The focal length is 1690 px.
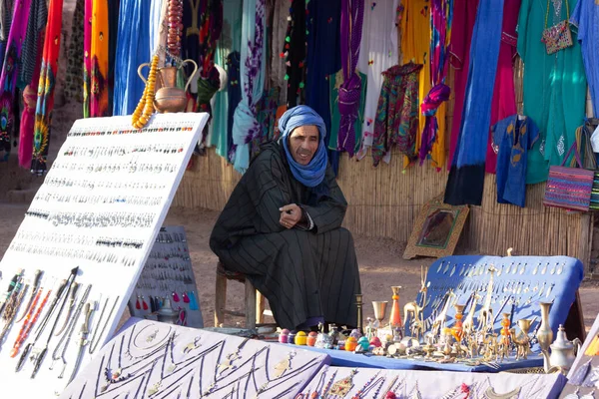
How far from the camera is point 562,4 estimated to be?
11860 millimetres

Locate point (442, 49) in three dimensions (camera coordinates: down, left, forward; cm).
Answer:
(-116, -111, 1308)

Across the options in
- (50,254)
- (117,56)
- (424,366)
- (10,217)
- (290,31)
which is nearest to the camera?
(424,366)

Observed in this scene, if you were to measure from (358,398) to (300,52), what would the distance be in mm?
9087

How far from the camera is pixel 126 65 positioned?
10596 mm

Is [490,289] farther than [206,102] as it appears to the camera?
No

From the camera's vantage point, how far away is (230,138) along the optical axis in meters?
15.3

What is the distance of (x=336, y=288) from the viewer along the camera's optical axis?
9.12m

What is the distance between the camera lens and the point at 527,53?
40.5 ft

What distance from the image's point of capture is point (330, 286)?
29.8ft

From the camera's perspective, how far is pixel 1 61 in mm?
12627

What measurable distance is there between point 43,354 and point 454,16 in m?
6.06

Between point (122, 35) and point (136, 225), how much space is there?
3205 mm

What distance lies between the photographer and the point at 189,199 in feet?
60.1

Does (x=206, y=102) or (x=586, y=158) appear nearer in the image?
(x=586, y=158)

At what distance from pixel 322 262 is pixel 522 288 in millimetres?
1618

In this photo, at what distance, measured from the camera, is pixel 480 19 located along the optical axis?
421 inches

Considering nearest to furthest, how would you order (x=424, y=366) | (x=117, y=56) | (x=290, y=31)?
(x=424, y=366) → (x=117, y=56) → (x=290, y=31)

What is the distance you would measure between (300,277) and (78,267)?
130 centimetres

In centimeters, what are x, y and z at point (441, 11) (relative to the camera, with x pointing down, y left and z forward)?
(-145, -110, 1304)

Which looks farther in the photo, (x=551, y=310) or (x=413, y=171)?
(x=413, y=171)

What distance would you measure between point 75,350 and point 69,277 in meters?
0.74

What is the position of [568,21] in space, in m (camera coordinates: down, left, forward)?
(-1.23, -1.85, 11.67)
